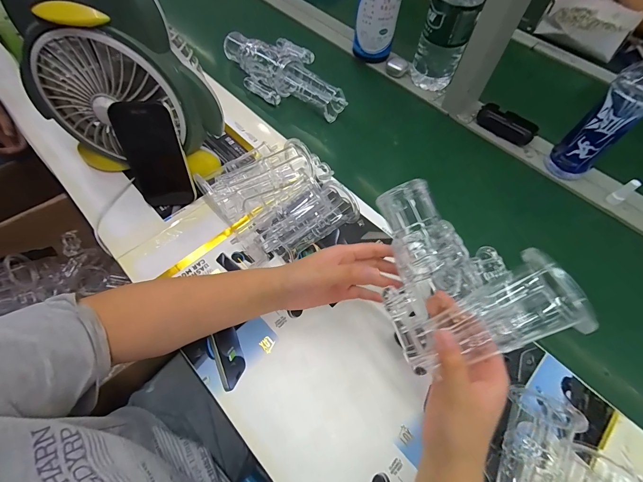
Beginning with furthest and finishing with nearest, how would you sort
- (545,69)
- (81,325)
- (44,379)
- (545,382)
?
(545,69), (545,382), (81,325), (44,379)

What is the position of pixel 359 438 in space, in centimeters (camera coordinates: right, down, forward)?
(4.3, 22.6, 36.0)

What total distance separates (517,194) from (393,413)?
474mm

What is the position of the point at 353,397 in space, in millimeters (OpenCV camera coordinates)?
(39, 191, 383)

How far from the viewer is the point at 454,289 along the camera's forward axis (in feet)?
0.971

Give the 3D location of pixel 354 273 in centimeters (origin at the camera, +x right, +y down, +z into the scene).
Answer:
(3.3, 3.2, 31.0)

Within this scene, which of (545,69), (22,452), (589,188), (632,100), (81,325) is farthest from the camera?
(545,69)

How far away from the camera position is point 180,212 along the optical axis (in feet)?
1.602

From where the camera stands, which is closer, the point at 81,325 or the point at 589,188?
the point at 81,325

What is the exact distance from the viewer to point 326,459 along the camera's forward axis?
34.9 cm

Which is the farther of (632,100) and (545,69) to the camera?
(545,69)

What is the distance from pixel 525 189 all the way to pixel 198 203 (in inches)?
23.31

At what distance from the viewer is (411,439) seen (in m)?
0.351

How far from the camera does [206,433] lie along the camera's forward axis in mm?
470

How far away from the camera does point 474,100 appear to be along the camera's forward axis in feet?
2.082

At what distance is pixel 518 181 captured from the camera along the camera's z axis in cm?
59.6

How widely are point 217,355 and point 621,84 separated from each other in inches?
26.39

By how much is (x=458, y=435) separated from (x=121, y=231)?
1.612 ft

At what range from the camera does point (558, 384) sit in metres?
0.388

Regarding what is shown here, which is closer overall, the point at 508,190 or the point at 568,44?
the point at 508,190

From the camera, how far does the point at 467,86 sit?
1.919 ft

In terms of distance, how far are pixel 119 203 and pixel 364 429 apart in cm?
47.2

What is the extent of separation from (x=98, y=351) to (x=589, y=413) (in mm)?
564
